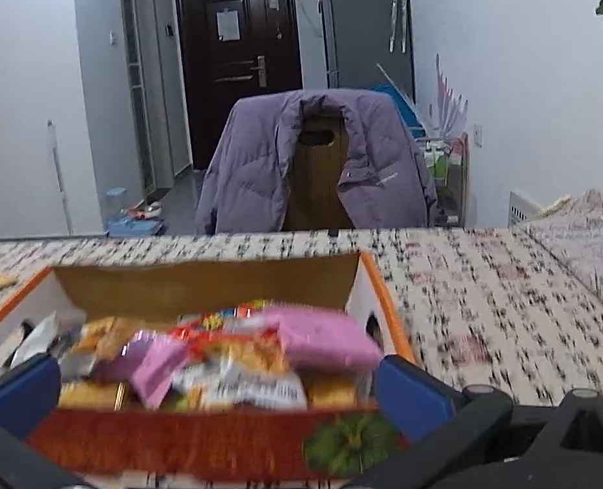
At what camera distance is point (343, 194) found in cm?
123.5

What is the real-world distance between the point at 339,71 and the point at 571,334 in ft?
9.213

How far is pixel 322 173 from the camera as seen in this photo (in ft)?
4.125

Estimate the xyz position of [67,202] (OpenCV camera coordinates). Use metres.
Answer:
(-1.443, -0.267, 2.750)

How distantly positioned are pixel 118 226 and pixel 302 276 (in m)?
2.639

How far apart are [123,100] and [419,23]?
208.9 centimetres

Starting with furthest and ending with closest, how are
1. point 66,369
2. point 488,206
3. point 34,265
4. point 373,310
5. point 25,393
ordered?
point 488,206 > point 34,265 > point 373,310 > point 66,369 > point 25,393

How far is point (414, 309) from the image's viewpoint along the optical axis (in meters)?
0.501

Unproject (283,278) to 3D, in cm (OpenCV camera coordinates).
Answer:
(-1.7, 3.4, 47.3)

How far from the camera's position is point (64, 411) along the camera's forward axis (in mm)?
251

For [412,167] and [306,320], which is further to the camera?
[412,167]

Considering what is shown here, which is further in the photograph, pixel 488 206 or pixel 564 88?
pixel 488 206

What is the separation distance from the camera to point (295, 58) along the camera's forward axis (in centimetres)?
454.7

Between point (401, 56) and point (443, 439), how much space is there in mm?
3154

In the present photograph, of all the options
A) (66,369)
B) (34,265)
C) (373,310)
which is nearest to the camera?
(66,369)

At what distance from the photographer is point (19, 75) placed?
246.1 cm

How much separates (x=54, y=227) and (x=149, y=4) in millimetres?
2220

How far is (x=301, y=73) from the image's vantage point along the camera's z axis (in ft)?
15.081

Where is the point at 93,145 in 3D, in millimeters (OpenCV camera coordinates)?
(-1241, -607, 2697)

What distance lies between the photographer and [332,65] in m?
2.975

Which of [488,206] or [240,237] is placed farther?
[488,206]

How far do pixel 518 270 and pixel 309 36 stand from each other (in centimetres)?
442.1

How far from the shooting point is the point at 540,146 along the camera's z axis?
130.5cm
